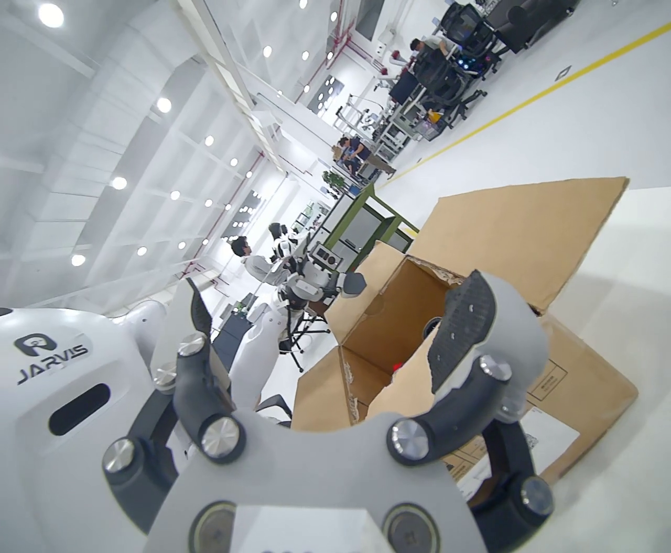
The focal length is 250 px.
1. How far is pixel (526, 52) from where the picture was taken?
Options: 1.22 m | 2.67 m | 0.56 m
2.67 m
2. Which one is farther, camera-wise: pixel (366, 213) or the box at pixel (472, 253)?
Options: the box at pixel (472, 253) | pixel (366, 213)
pixel (366, 213)
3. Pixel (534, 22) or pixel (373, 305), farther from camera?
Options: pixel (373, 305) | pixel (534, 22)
pixel (534, 22)
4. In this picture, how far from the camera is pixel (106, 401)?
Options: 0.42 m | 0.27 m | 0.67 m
0.27 m
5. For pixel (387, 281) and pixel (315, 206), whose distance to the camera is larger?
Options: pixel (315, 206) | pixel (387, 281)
pixel (315, 206)
